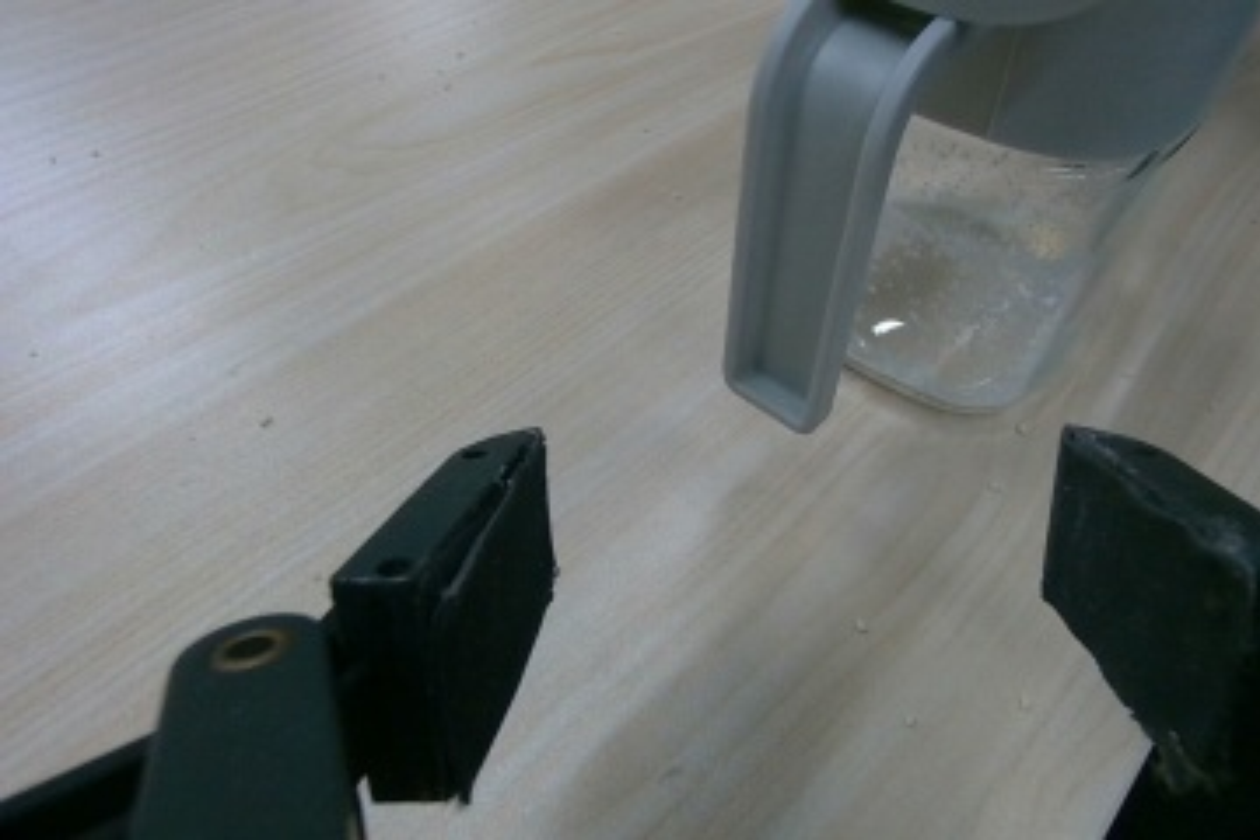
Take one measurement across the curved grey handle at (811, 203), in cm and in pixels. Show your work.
Actual size ~ 2.2 cm
Endpoints: (743, 179), (874, 226)
Size in the image = sqrt((874 - 743)**2 + (226 - 179)**2) = 139 px
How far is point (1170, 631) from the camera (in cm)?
7.5
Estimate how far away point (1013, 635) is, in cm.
14.6
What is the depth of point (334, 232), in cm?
21.0
